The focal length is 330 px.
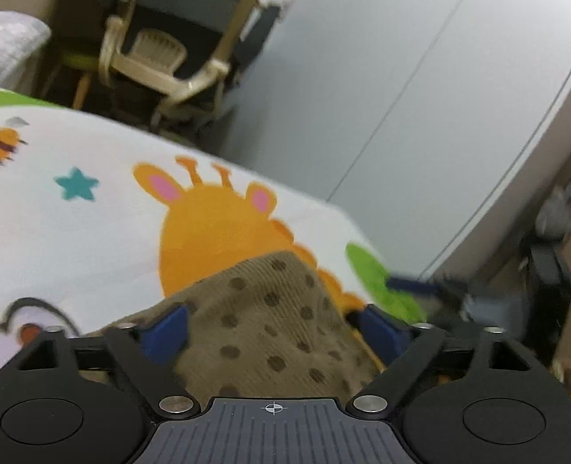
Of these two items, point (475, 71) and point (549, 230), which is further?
point (549, 230)

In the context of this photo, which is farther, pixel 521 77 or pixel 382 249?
pixel 382 249

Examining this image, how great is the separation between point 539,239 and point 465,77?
23.02 inches

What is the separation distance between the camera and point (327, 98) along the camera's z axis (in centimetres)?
102.2

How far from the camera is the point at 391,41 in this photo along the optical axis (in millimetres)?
825

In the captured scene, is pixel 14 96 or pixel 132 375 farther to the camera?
pixel 14 96

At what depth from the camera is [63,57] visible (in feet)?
3.299

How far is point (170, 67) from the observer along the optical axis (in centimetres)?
90.8

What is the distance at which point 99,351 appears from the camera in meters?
0.080

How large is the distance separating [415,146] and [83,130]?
0.743 m

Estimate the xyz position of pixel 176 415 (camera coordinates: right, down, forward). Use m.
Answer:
(-0.022, 0.037, 0.057)

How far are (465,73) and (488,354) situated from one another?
0.830m

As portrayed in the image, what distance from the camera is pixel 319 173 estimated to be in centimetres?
104.2

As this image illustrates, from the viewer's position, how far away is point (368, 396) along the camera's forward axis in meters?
0.064

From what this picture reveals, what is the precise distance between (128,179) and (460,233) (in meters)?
0.690

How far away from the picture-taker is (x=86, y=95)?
1.186 metres

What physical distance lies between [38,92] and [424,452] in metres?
1.639

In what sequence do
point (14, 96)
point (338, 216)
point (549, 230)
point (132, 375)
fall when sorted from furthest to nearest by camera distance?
point (549, 230) → point (338, 216) → point (14, 96) → point (132, 375)

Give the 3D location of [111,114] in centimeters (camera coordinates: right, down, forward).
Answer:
(-76.6, -52.6, 125.6)

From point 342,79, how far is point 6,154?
967mm

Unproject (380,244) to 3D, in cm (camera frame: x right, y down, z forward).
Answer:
(25.4, 3.3, 86.1)

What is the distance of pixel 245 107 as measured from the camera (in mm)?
1374

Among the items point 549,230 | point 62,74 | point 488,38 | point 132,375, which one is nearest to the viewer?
point 132,375
